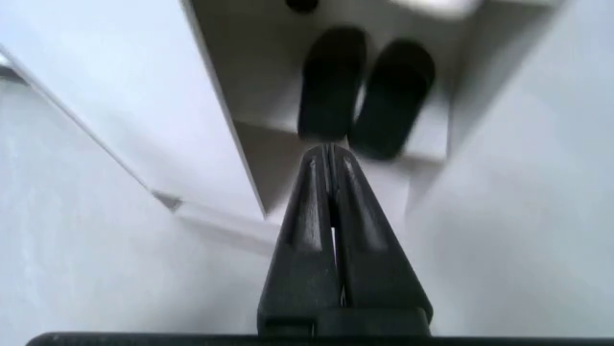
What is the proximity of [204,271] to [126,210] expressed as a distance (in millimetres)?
280

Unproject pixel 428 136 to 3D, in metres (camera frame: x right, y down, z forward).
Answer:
(0.173, -0.049, 0.438)

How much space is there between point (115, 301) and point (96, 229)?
19.7cm

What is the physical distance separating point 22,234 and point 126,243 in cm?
28.2

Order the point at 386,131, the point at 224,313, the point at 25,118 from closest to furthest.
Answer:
the point at 386,131 → the point at 224,313 → the point at 25,118

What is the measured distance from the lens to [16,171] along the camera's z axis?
35.15 inches

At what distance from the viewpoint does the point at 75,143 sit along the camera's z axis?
3.053 feet

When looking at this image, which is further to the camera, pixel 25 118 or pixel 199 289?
pixel 25 118

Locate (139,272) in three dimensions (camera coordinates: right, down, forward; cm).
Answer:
(-37.9, 23.1, 71.7)

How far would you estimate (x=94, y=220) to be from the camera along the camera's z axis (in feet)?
2.602

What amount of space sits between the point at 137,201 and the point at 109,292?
0.226 m

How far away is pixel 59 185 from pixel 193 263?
0.475 metres

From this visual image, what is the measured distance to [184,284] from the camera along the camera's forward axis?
2.290 ft

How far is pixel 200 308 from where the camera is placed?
66.9 cm

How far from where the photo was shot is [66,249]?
757mm

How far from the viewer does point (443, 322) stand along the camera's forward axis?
2.089ft

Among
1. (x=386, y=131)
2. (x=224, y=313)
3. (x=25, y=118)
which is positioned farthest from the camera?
(x=25, y=118)

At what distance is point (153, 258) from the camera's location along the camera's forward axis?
73.2 centimetres

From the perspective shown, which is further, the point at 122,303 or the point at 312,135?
the point at 122,303

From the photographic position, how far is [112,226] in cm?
78.2

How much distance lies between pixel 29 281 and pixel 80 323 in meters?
0.176

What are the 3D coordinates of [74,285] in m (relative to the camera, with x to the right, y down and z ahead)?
(-0.525, 0.260, 0.710)

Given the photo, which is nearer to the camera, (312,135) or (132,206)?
(312,135)
